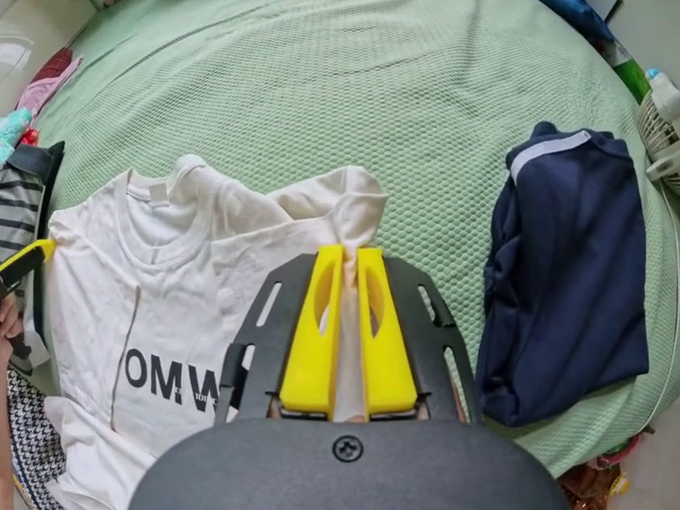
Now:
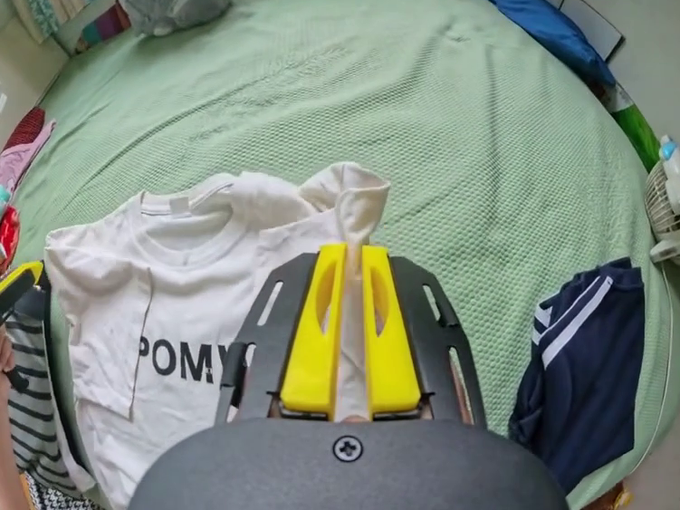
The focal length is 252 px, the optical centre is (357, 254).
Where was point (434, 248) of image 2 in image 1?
[398, 89]
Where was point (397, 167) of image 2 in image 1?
[375, 44]
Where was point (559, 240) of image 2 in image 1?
[535, 116]
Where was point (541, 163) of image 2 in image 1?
[518, 63]
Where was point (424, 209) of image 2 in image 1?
[393, 67]
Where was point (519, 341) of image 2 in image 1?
[490, 179]
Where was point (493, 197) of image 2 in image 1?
[464, 70]
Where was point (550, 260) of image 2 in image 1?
[525, 126]
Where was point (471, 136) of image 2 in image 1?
[447, 34]
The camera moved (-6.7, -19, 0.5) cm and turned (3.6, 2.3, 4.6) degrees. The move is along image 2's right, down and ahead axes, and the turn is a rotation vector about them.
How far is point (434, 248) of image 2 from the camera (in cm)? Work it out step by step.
In image 1: (398, 89)
Lens distortion: too large to triangulate
Depth ≈ 29.4 cm
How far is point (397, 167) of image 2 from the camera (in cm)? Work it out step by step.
In image 1: (375, 44)
Lens distortion: too large to triangulate
Depth ≈ 33.5 cm
